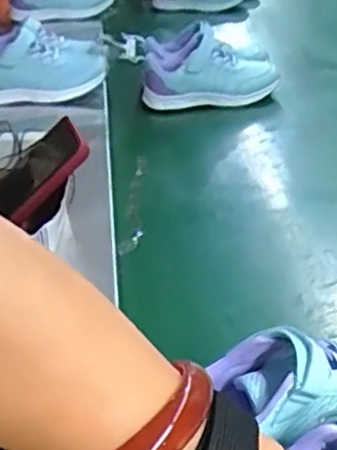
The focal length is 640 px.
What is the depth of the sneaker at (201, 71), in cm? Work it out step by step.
Edge pixels: (143, 80), (278, 73)
Real size parallel to the image plane ~ 20.7 cm
Size in the image = sqrt((278 - 143)**2 + (80 - 73)**2) = 135 px
Depth = focal length * real size / size in the image = 640 * 20.7 / 135 = 98.1 cm
